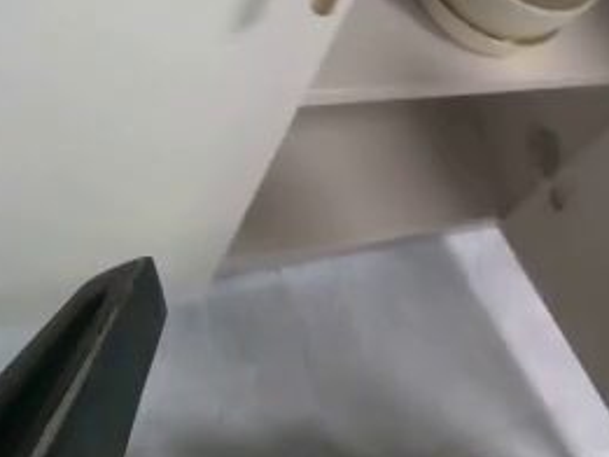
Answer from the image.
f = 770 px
[request] Not the pixel distance, the real one: how far is the surface at (220, 388) from the surface at (358, 290)?
[reply] 21.5 cm
[request] The surface at (332, 164) closer than the surface at (10, 12)?
[reply] Nope
[request] Relative to the camera, is the surface at (563, 82) nearer than the surface at (358, 290)?
[reply] Yep
